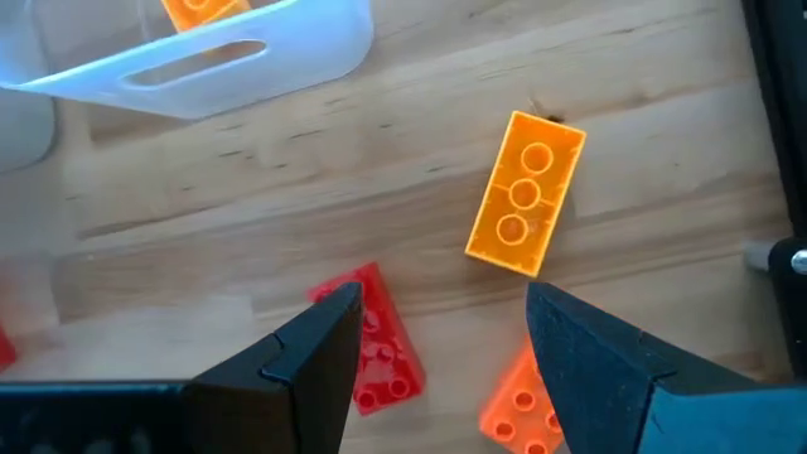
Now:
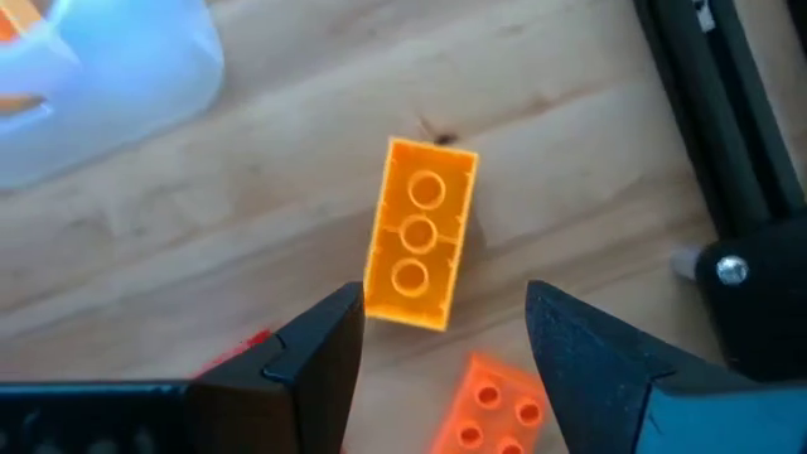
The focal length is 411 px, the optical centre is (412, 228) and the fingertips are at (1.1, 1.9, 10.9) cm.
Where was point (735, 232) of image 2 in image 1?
out of view
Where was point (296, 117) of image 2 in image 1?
[425, 86]
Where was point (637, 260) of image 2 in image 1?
[713, 247]
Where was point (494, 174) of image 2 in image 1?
[592, 155]
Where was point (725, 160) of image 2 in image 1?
out of view
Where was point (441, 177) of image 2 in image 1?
[551, 149]
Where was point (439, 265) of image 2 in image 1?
[538, 222]
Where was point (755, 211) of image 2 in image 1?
out of view
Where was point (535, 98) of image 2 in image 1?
[636, 93]
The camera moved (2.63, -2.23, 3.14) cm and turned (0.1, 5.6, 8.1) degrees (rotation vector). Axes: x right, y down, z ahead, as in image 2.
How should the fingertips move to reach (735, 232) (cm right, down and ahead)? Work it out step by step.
Same point in image 1: out of view, so can't triangulate
Depth: about 15.4 cm
Right of the camera: about 12.3 cm
Down from the camera: about 0.1 cm
Offset = (right, down, depth) - fingertips = (12.3, 0.1, 15.4) - (1.1, 1.9, 10.9) = (11.2, -1.8, 4.5) cm
Is that point where the fingertips would close? no
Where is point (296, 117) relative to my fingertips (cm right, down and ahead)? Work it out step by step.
Same point in image 1: (425, 86)
Lens distortion: small
Without the rotation = (425, 86) rotated by (-0.1, -5.6, -8.1) degrees = (365, 89)
Disparity in x = 365 - 296 = 69 px
Pixels from centre = 365 - 412 = -47 px
Depth = (focal length * move right - pixels from centre * move ahead) / disparity = (411 * 2.63 - (-47) * 3.14) / 69 = (1080.93 - (-147.58)) / 69 = 1228.51 / 69 = 17.8 cm
Right of the camera = (x - centre x) * depth / focal length = (296 - 412) * 17.8 / 411 = -5.0 cm
Down from the camera = (y - centre y) * depth / focal length = (117 - 228) * 17.8 / 411 = -4.8 cm
Offset = (right, down, depth) - fingertips = (-5.0, -4.8, 17.8) - (1.1, 1.9, 10.9) = (-6.1, -6.7, 6.9) cm
Is that point where the fingertips would close? no
